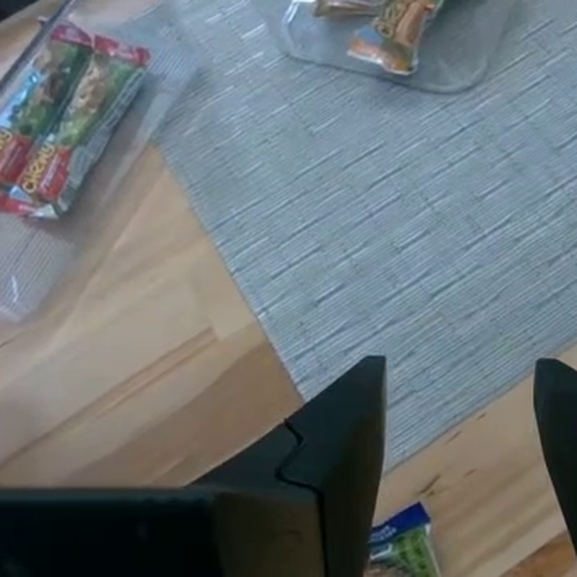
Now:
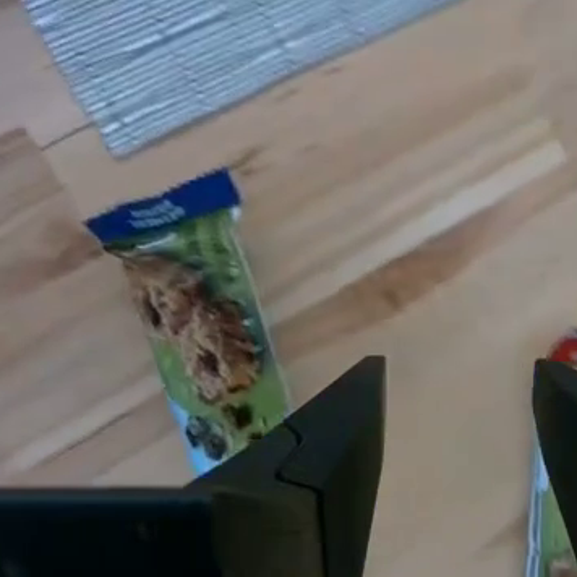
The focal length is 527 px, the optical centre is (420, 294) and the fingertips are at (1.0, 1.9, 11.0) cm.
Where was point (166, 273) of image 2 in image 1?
[387, 574]
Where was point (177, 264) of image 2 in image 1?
[393, 569]
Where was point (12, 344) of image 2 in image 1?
out of view
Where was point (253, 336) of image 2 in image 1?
out of view
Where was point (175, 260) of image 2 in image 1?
[393, 565]
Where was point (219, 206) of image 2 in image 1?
[417, 525]
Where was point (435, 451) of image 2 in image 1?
out of view
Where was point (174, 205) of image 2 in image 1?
[390, 526]
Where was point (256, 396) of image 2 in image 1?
out of view
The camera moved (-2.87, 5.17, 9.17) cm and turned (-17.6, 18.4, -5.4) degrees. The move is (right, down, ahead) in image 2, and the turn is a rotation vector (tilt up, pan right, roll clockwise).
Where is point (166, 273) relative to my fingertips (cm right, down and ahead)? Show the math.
Match in image 1: (387, 574)
Lens distortion: small
Without the rotation = (387, 574) rotated by (17.6, -18.4, 5.4) degrees = (201, 391)
Parallax in y = 391 − 273 = 118 px
Pixels from centre = 391 − 294 = 97 px
Depth = (focal length × move down − pixels from centre × move ahead) ÷ parallax = (527 × 5.17 − 97 × 9.17) ÷ 118 = (2724.59 − 889.49) ÷ 118 = 1835.1 ÷ 118 = 15.6 cm
Right of the camera = (x − centre x) × depth ÷ focal length = (166 − 420) × 15.6 ÷ 527 = -7.5 cm
Down from the camera = (y − centre y) × depth ÷ focal length = (273 − 294) × 15.6 ÷ 527 = -0.6 cm
Offset = (right, down, depth) − fingertips = (-7.5, -0.6, 15.6) − (1.0, 1.9, 11.0) = (-8.5, -2.5, 4.6) cm
Would closing now pinch that exact spot? no
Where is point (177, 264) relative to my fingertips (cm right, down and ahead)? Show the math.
Match in image 1: (393, 569)
Lens distortion: small
Without the rotation = (393, 569) rotated by (17.6, -18.4, 5.4) degrees = (207, 387)
Parallax in y = 387 − 264 = 123 px
Pixels from centre = 387 − 294 = 93 px
Depth = (focal length × move down − pixels from centre × move ahead) ÷ parallax = (527 × 5.17 − 93 × 9.17) ÷ 123 = (2724.59 − 852.81) ÷ 123 = 1871.78 ÷ 123 = 15.2 cm
Right of the camera = (x − centre x) × depth ÷ focal length = (177 − 420) × 15.2 ÷ 527 = -7.0 cm
Down from the camera = (y − centre y) × depth ÷ focal length = (264 − 294) × 15.2 ÷ 527 = -0.9 cm
Offset = (right, down, depth) − fingertips = (-7.0, -0.9, 15.2) − (1.0, 1.9, 11.0) = (-8.0, -2.8, 4.2) cm
Would closing now pinch that exact spot? no
